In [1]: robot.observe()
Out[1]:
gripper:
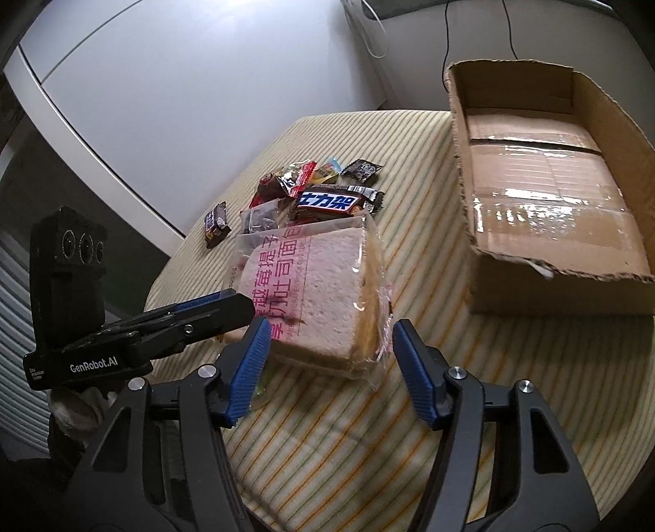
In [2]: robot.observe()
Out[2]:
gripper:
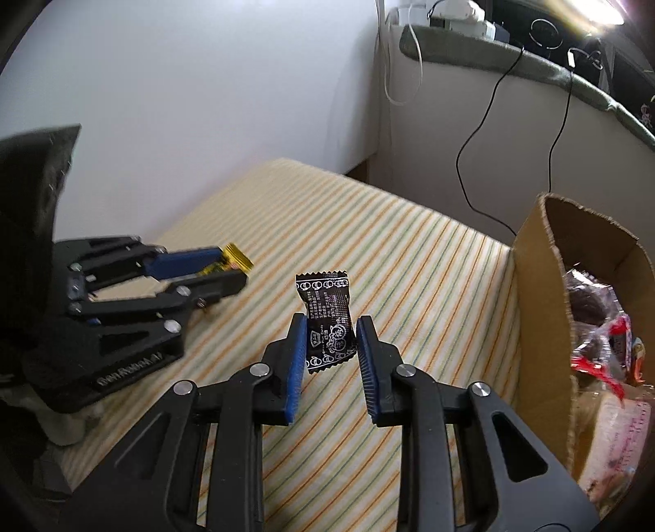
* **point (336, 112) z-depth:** 40 cm.
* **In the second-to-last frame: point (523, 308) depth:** 10 cm.
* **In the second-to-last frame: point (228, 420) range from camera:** 6 cm.
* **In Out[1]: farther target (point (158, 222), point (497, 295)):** Point (158, 222).
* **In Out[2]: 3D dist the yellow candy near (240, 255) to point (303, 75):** 30 cm.
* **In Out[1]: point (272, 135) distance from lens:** 42 cm.
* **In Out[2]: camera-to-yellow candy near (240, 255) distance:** 16 cm.
